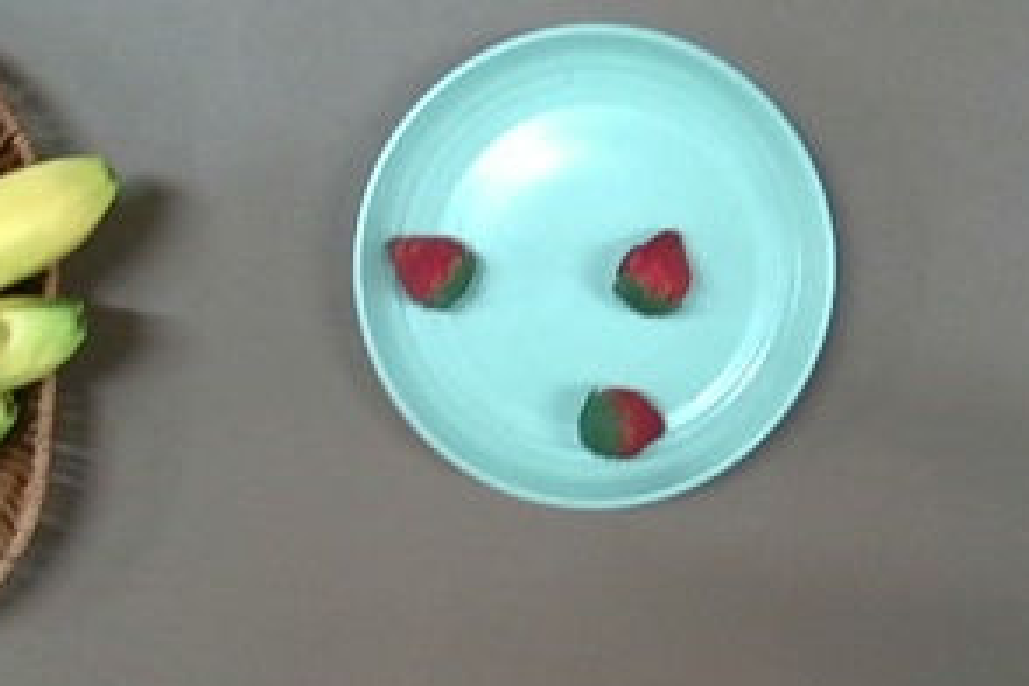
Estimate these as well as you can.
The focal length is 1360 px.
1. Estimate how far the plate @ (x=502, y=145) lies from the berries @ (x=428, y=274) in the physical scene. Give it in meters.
approximately 0.064 meters
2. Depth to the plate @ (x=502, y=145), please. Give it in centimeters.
approximately 57.3 centimeters
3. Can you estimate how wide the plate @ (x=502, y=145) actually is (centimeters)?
approximately 20.2 centimeters
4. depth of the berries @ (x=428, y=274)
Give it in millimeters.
approximately 562 millimeters
